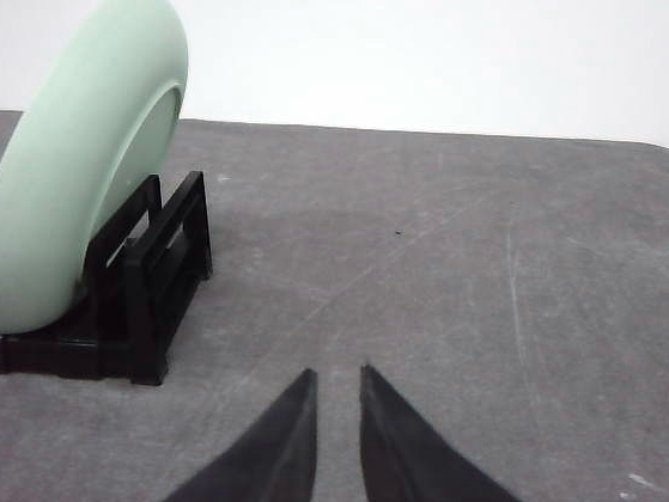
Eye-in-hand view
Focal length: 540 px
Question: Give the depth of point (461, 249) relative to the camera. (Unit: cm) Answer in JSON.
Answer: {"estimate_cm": 44.4}

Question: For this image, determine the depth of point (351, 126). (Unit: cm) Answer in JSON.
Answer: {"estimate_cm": 72.0}

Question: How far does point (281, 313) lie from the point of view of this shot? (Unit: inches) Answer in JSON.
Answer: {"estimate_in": 14.1}

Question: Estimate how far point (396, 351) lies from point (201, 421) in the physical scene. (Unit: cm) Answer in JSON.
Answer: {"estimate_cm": 12.1}

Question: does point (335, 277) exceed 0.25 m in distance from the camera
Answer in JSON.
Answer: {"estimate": true}

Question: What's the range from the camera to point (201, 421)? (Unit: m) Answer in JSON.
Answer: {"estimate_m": 0.275}

